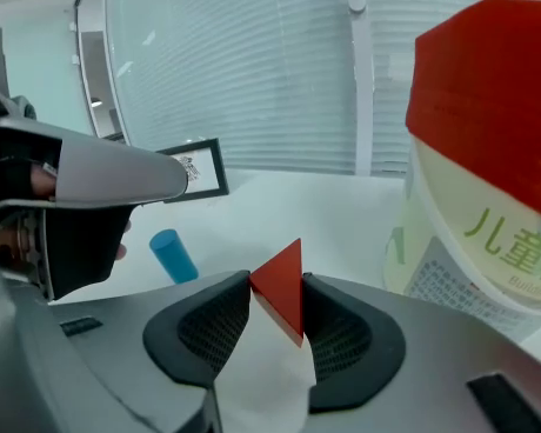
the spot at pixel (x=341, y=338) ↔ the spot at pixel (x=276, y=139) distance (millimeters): 416
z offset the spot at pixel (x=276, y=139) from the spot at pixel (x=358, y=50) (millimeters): 203
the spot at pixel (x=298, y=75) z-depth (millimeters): 294
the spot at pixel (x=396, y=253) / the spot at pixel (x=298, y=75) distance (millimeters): 367
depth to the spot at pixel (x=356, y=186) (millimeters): 291
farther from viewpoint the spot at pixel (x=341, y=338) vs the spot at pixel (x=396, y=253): spot at pixel (x=396, y=253)
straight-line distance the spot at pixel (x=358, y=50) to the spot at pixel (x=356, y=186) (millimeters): 250
